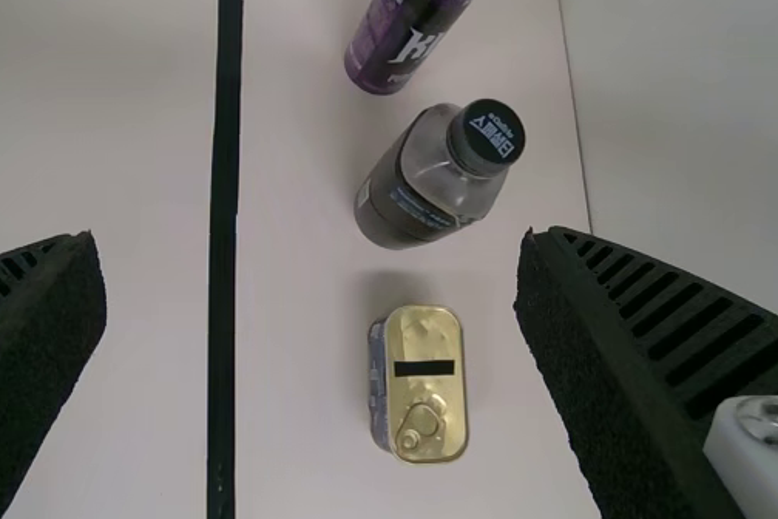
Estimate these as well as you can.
<question>Quick one: the bottle or the black strip located at (224, 178), which is farther out from the camera?
A. the black strip
B. the bottle</question>
<answer>A. the black strip</answer>
